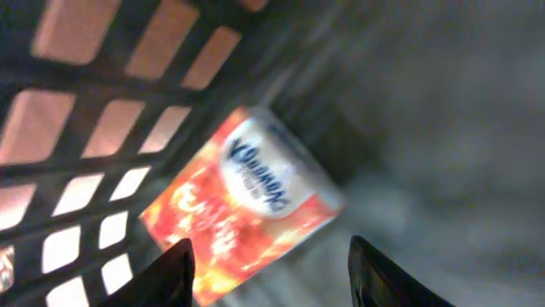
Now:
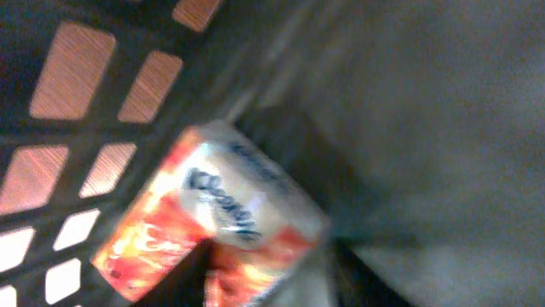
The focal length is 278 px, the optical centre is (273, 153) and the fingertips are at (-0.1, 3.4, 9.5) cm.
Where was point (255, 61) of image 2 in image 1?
[301, 40]
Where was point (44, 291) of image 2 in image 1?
[99, 236]
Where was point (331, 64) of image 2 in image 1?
[367, 47]
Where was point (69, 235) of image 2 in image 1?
[124, 188]
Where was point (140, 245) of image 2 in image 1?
[182, 204]
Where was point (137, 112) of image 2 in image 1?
[196, 80]
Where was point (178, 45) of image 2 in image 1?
[240, 22]
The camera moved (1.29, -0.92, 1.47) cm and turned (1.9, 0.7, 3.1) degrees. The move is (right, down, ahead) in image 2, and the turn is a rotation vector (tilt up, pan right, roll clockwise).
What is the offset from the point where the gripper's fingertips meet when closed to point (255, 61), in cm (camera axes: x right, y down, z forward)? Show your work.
In image 1: (301, 40)
Lens distortion: small
Corrected for the turn = (301, 40) rotated by (-1.9, -0.7, -3.1) degrees = (291, 49)
Shift in x = 291 − 255 = 36 px
Pixels from centre = 291 − 273 = 18 px
Depth = (focal length × move right − pixels from centre × move ahead) / shift = (278 × 1.29 − 18 × 1.47) / 36 = (358.62 − 26.46) / 36 = 332.16 / 36 = 9.2 cm
Right of the camera = (x − centre x) × depth / focal length = (255 − 273) × 9.2 / 278 = -0.6 cm
Down from the camera = (y − centre y) × depth / focal length = (61 − 153) × 9.2 / 278 = -3.0 cm
Offset = (right, down, depth) − fingertips = (-0.6, -3.0, 9.2) − (-0.1, 3.4, 9.5) = (-0.5, -6.4, -0.3) cm
Between the fingers? no
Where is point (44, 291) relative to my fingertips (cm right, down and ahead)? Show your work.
In image 1: (99, 236)
Lens distortion: small
Corrected for the turn = (99, 236) rotated by (-1.9, -0.7, -3.1) degrees = (97, 256)
Shift in x = 97 − 44 = 53 px
Pixels from centre = 97 − 273 = -176 px
Depth = (focal length × move right − pixels from centre × move ahead) / shift = (278 × 1.29 − (-176) × 1.47) / 53 = (358.62 − (-258.72)) / 53 = 617.34 / 53 = 11.6 cm
Right of the camera ≈ -9.7 cm
Down from the camera ≈ 5.8 cm
Offset = (right, down, depth) − fingertips = (-9.7, 5.8, 11.6) − (-0.1, 3.4, 9.5) = (-9.6, 2.4, 2.1) cm
Between the fingers? no
